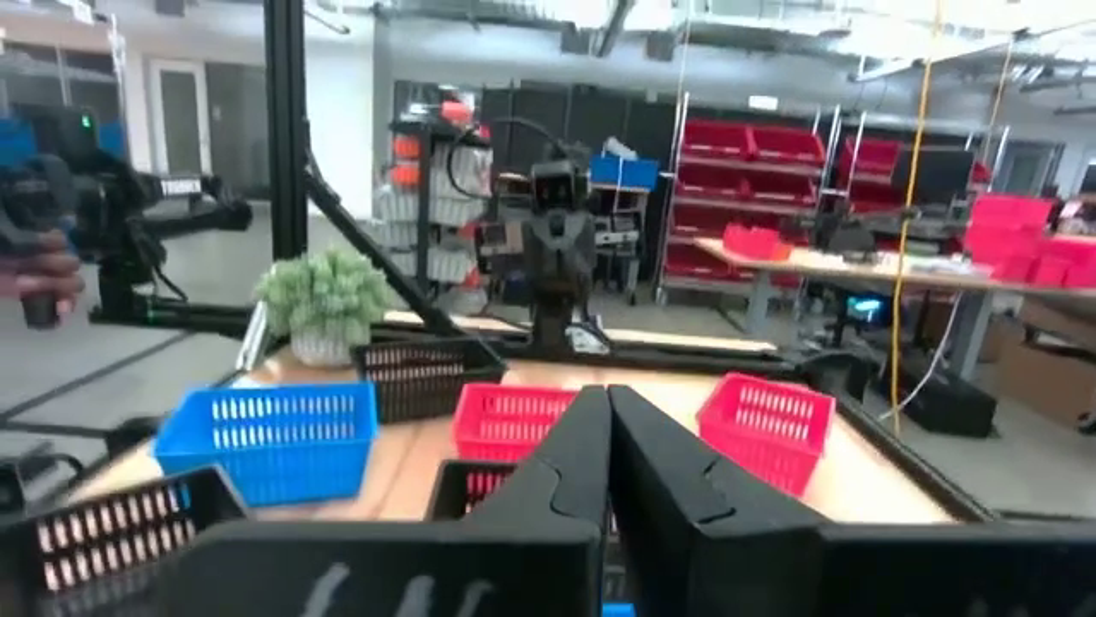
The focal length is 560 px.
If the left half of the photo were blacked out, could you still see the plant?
no
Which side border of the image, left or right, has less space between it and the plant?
left
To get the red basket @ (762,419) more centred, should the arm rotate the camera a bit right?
yes
